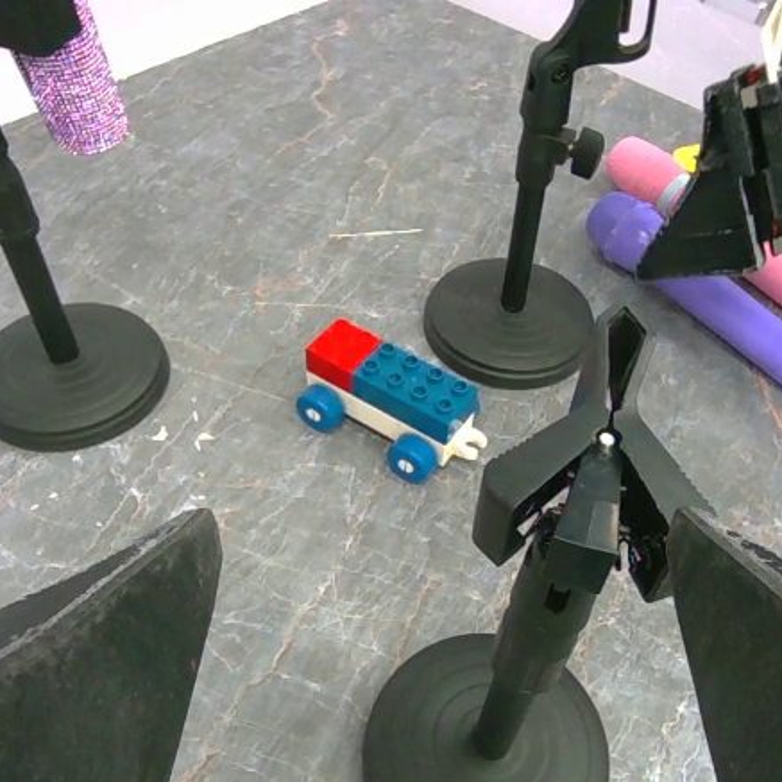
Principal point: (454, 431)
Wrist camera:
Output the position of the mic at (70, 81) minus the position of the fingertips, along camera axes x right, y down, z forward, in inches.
(-6.5, -6.8, 7.4)
